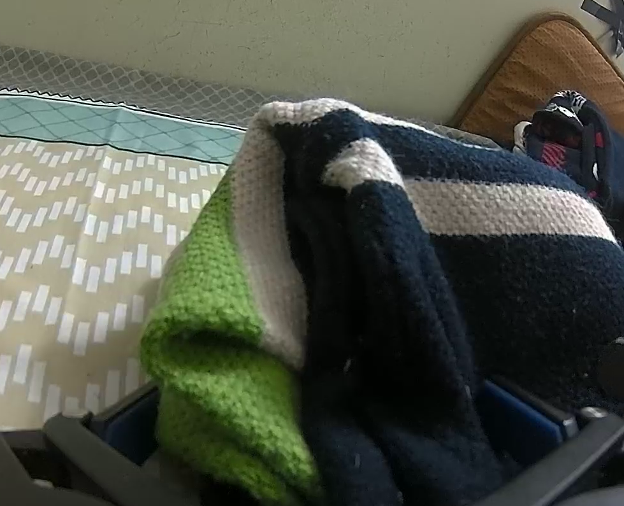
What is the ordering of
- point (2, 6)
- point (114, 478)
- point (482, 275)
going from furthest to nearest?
point (2, 6) > point (482, 275) > point (114, 478)

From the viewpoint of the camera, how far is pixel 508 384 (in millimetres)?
126

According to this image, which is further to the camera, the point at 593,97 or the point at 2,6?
the point at 593,97

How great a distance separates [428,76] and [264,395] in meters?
0.50

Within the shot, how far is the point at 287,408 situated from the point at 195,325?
29mm

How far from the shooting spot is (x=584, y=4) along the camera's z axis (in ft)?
1.57

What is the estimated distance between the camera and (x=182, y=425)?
0.10m

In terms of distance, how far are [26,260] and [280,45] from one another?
362mm

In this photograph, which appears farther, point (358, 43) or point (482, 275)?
point (358, 43)

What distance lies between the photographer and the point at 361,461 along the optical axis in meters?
0.10

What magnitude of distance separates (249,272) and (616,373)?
0.13 meters

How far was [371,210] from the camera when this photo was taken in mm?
111

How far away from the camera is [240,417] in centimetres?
9.6

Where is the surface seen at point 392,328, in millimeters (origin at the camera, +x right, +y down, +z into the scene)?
(19, 17, 108)

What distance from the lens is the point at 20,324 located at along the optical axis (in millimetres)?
163

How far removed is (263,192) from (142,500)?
86 millimetres

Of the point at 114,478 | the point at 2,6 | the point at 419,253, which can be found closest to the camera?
the point at 114,478

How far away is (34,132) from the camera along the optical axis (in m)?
0.29

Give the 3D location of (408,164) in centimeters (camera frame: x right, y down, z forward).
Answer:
(2.8, -2.6, 13.6)

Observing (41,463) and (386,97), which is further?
(386,97)

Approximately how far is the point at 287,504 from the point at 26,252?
0.573ft

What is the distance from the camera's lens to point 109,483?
0.07 metres

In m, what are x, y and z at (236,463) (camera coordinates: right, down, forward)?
(-0.017, 0.046, 0.096)
